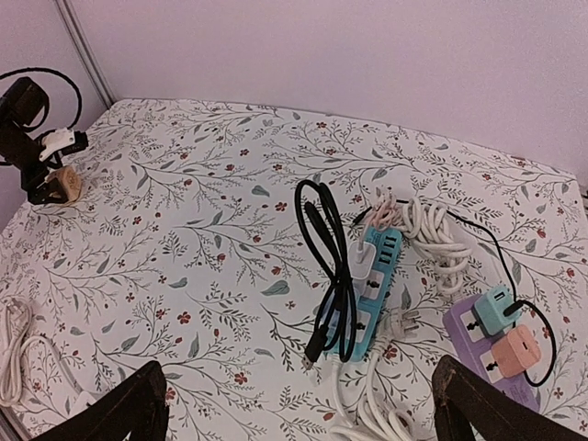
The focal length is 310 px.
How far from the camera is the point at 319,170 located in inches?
18.81

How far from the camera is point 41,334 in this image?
13.74 inches

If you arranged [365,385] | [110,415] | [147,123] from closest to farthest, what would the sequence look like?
[110,415] → [365,385] → [147,123]

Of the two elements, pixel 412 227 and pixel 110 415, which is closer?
pixel 110 415

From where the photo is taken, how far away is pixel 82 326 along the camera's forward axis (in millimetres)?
356

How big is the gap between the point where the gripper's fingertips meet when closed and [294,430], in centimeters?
23.8

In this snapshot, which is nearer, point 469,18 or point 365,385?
point 365,385

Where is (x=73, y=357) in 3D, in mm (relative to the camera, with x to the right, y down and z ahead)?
(-307, 192, 327)

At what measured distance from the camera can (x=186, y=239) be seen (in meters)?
0.427

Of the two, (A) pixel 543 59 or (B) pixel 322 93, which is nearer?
(A) pixel 543 59

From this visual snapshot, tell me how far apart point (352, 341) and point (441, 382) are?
0.589ft

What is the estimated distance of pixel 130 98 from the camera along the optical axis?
73.6cm

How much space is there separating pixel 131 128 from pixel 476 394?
0.757m

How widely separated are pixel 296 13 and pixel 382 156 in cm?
27.1

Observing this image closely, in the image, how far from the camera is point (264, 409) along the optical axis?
28.4cm

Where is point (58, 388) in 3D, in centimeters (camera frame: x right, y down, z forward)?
(-32.5, 23.3, 30.0)

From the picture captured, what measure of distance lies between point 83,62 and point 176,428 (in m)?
0.867

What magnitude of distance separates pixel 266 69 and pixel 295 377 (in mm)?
503

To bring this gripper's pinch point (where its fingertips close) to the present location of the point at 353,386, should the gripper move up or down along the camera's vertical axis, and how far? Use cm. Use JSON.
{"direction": "down", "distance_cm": 12.1}

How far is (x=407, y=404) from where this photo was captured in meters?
0.268

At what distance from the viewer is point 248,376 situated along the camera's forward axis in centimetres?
30.7

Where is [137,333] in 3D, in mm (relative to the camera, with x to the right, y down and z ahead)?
(-202, 146, 348)

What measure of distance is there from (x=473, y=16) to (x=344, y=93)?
0.856 ft

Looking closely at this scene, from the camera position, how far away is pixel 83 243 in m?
0.447

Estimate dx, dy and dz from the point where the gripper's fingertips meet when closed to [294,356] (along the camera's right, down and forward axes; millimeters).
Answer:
(-2, 96, 223)

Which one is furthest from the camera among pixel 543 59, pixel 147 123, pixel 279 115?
pixel 147 123

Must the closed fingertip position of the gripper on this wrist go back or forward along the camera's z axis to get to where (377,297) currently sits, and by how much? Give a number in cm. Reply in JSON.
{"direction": "forward", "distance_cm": 22.1}
